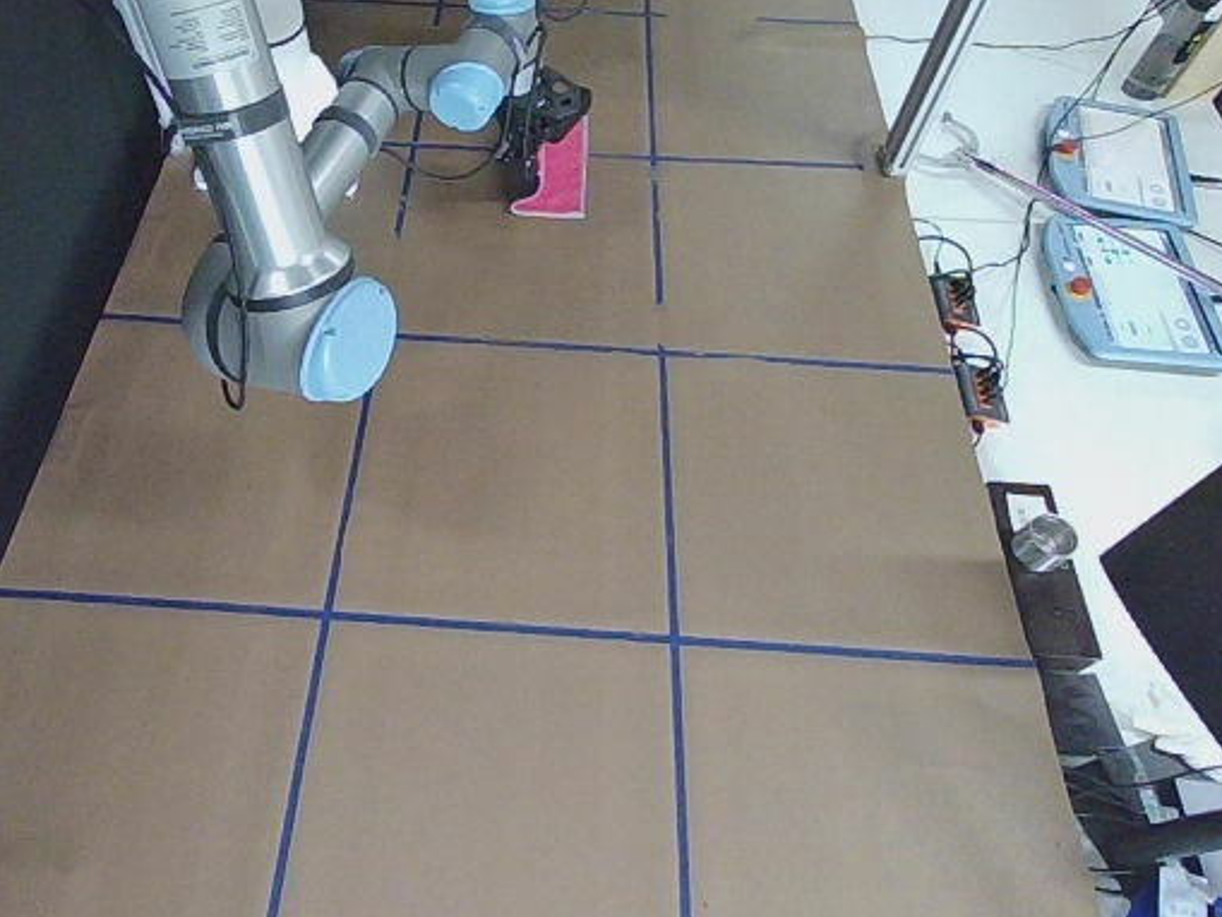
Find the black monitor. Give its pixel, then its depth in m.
(1189, 579), 0.890 m
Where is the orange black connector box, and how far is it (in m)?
(954, 294), 1.374 m
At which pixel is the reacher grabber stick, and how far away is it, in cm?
(968, 154), 159.5 cm
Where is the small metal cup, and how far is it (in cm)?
(1043, 543), 107.9 cm
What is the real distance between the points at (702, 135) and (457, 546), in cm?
84.6
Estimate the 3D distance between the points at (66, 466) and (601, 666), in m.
0.709
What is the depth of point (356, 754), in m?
0.935
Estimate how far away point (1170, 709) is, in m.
1.041
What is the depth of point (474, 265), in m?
1.329
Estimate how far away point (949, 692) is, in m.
0.972
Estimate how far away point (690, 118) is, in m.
1.521
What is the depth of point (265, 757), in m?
0.935
